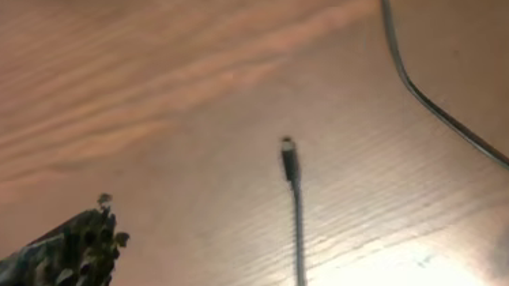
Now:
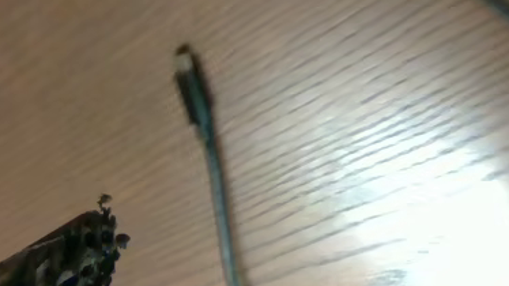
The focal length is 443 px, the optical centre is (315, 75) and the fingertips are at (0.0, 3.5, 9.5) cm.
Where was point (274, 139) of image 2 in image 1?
[331, 194]
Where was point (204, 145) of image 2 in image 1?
[292, 195]
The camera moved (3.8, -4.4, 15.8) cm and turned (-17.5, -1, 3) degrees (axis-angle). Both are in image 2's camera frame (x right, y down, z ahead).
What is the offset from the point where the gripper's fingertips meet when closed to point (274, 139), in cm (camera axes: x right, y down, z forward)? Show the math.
Same point in image 1: (331, 194)
Lens distortion: small
Without the rotation = (331, 194) rotated by (17.5, 1, -3) degrees = (341, 55)
Shift in y = 55 - 139 = -84 px
Pixels from centre = 55 - 75 = -20 px
Depth = (focal length × move down - pixels from centre × move ahead) / shift = (443 × (-4.4) - (-20) × 15.8) / (-84) = (-1949.2 - (-316)) / (-84) = -1633.2 / (-84) = 19.4 cm
Right of the camera = (x - centre x) × depth / focal length = (274 - 315) × 19.4 / 443 = -1.8 cm
Down from the camera = (y - centre y) × depth / focal length = (139 - 75) × 19.4 / 443 = 2.8 cm
Offset = (right, down, depth) - fingertips = (-1.8, 2.8, 19.4) - (0.0, 3.5, 9.5) = (-1.8, -0.7, 9.9) cm
Would the fingertips close on that exact spot? no
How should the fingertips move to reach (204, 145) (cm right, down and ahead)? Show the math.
Same point in image 1: (292, 195)
Lens distortion: small
Without the rotation = (292, 195) rotated by (17.5, 1, -3) degrees = (303, 58)
Shift in x = 303 - 204 = 99 px
Pixels from centre = 303 - 315 = -12 px
Depth = (focal length × move right - pixels from centre × move ahead) / shift = (443 × 3.8 - (-12) × 15.8) / 99 = (1683.4 - (-189.6)) / 99 = 1873 / 99 = 18.9 cm
Right of the camera = (x - centre x) × depth / focal length = (204 - 315) × 18.9 / 443 = -4.7 cm
Down from the camera = (y - centre y) × depth / focal length = (145 - 75) × 18.9 / 443 = 3.0 cm
Offset = (right, down, depth) - fingertips = (-4.7, 3.0, 18.9) - (0.0, 3.5, 9.5) = (-4.7, -0.5, 9.4) cm
Would the fingertips close on that exact spot? no
